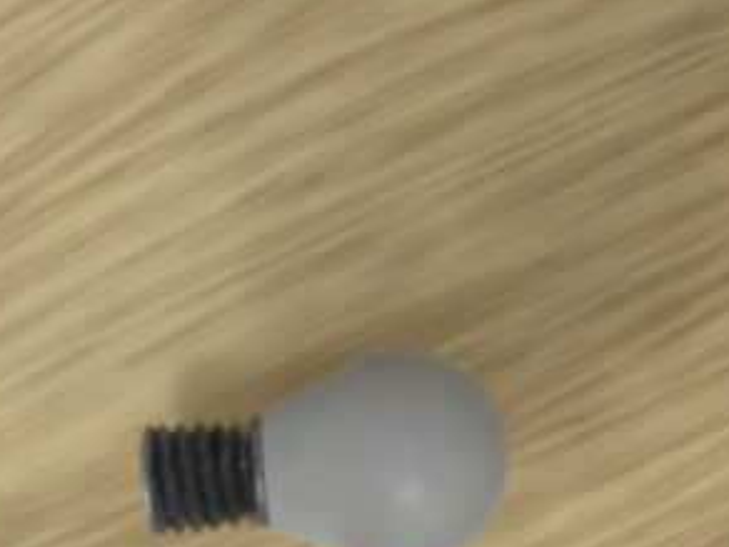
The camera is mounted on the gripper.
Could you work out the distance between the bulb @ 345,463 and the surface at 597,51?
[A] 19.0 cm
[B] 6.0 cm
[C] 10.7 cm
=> C
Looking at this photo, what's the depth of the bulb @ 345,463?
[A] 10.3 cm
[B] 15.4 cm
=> B
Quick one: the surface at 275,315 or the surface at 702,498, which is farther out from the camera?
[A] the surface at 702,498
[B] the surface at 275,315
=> A
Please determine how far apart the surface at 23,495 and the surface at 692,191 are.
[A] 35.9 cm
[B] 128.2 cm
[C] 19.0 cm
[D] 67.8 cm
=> C
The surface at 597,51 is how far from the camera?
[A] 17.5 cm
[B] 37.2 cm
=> A
